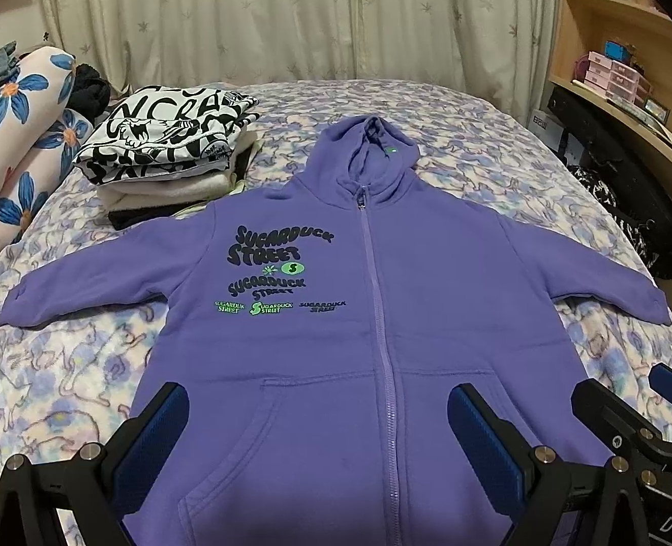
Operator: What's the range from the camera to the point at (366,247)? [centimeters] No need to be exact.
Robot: About 42 cm.
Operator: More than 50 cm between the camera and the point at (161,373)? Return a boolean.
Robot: False
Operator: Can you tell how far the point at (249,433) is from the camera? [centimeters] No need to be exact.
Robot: About 23 cm.
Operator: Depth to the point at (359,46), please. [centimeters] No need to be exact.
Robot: About 112 cm.
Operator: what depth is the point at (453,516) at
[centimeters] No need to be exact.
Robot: About 18 cm.
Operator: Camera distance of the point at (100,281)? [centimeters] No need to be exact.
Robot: About 35 cm.
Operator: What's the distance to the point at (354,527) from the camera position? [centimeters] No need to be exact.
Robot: About 17 cm.
